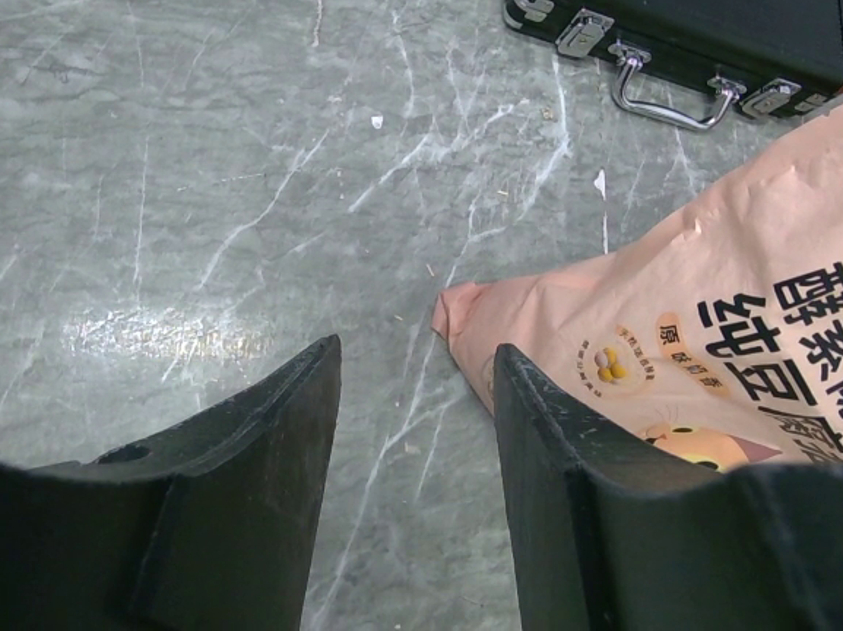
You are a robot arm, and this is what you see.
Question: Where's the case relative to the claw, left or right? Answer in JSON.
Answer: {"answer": "right"}

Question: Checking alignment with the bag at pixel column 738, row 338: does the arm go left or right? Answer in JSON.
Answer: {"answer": "right"}

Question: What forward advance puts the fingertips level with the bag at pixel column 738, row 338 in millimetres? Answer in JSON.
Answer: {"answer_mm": 41}

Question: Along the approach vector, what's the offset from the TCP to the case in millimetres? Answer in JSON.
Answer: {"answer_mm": 361}

